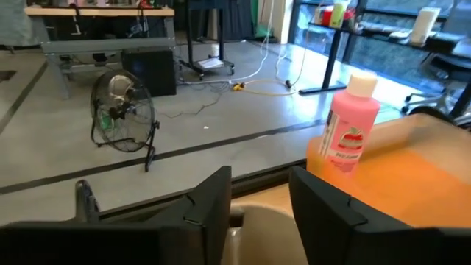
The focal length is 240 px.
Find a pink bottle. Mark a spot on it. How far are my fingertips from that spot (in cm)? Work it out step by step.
Where the fingertips would meet: pixel (259, 176), depth ≈ 11.0 cm
Pink bottle: pixel (349, 125), depth ≈ 26.4 cm
Ahead = object depth − fingertip depth = 26.4 − 11.0 = 15.4 cm
Right of the fingertips ≈ 11.5 cm
Down from the fingertips ≈ -3.0 cm
Total distance = √(ahead² + right² + down²) = √(15.4² + 11.5² + (-3.0)²) = 19.5 cm
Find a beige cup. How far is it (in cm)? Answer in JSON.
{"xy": [265, 232], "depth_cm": 14.9}
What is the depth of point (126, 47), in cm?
239.2
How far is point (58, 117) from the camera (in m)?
2.133
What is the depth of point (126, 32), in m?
2.477
